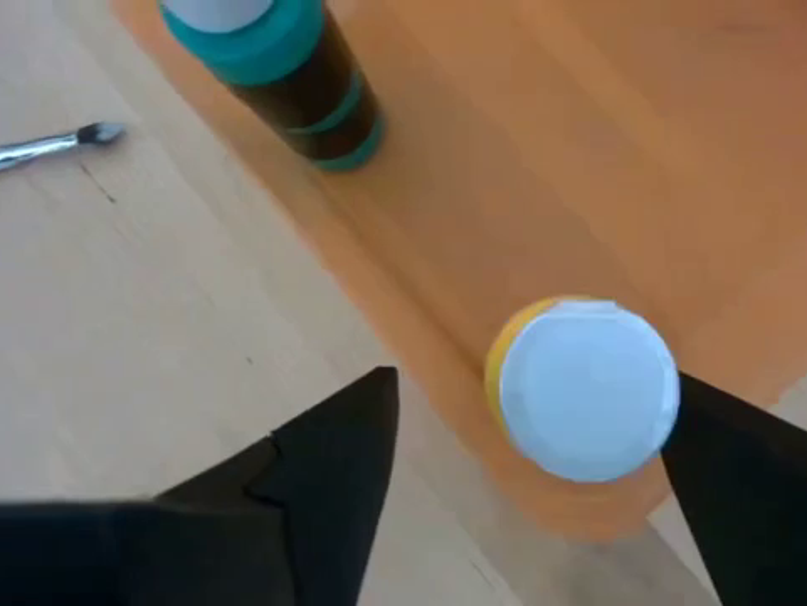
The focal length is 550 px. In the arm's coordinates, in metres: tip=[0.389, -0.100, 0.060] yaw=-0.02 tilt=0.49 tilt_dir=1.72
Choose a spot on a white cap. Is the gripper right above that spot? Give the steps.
White cap: pixel (589, 388)
Where the gripper would land: (532, 391)
Error right in the image ≈ 0.008 m
Error up in the image ≈ 0.002 m
Image right, in the arm's axes = (cos(yaw), sin(yaw)) = (cos(-0.02), sin(-0.02)) = (1.000, -0.020)
Image up, in the arm's axes = (-sin(yaw), cos(yaw)) = (0.020, 1.000)
Move = error right × image right + error up × image up = 0.008 × (1.000, -0.020) + 0.002 × (0.020, 1.000) = (0.008, 0.002) m
Target = tip + move = (0.389, -0.100) + (0.008, 0.002) = (0.397, -0.098) m
Length of the move = √(0.008² + 0.002²) = 0.008 m
Lined up (within 0.02 m)? 0.008 < 0.02, so yes
